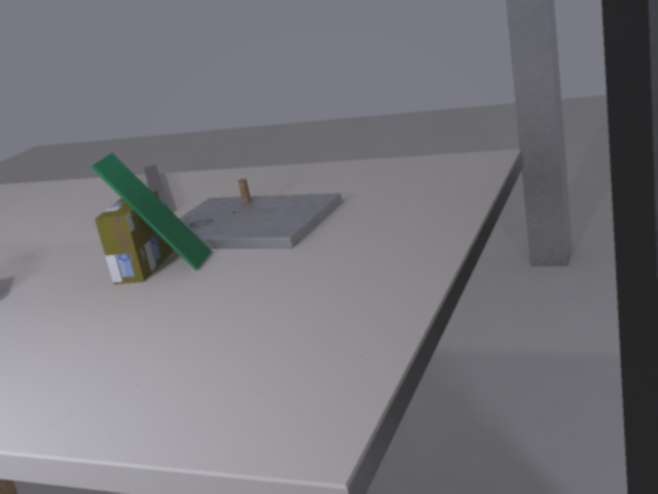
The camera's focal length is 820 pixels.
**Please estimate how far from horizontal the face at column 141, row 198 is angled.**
55°

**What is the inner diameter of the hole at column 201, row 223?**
3.4 centimetres

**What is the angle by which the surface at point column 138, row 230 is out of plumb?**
0°

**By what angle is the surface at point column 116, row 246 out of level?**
90°

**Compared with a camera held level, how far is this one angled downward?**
21°

